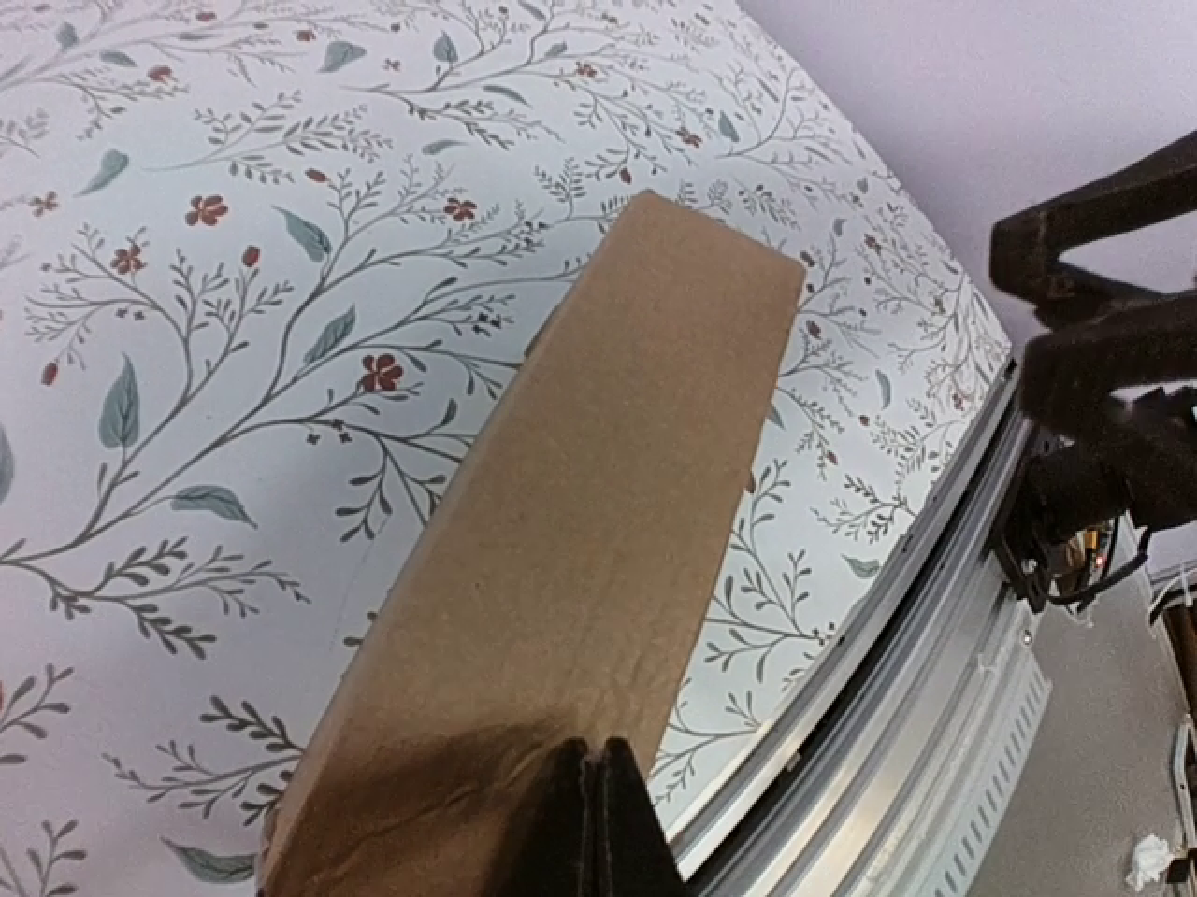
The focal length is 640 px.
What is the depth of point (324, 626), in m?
0.168
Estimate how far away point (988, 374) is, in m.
0.437
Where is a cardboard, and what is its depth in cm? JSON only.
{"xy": [537, 625], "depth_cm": 10.2}
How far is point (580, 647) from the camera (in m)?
0.102
